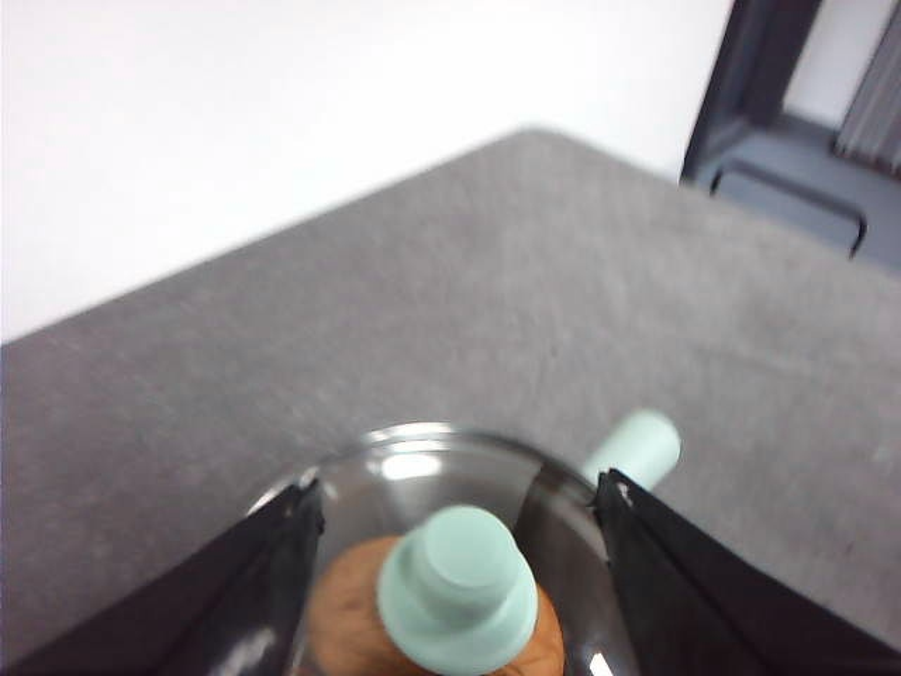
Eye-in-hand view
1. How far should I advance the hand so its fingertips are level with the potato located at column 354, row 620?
6.7 cm.
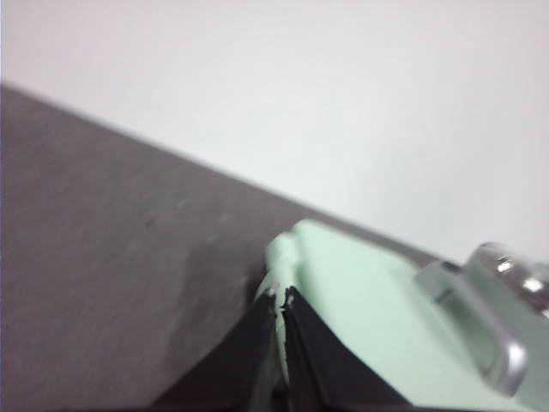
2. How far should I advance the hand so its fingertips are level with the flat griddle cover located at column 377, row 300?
18.6 cm.
